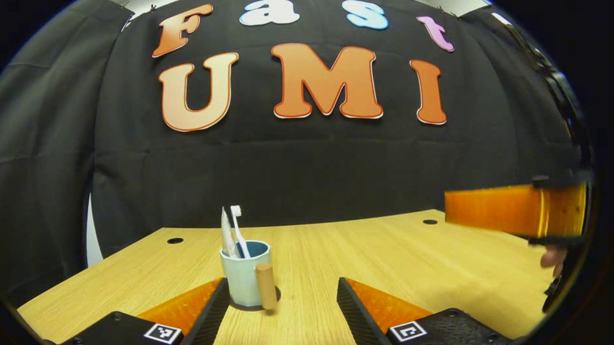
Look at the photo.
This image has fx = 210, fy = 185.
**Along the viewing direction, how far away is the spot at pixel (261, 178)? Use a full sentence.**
From where the picture was taken, the spot at pixel (261, 178) is about 668 millimetres away.

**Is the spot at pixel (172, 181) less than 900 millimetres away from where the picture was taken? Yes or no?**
yes

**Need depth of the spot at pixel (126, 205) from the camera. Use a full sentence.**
The spot at pixel (126, 205) is at a depth of 542 millimetres.

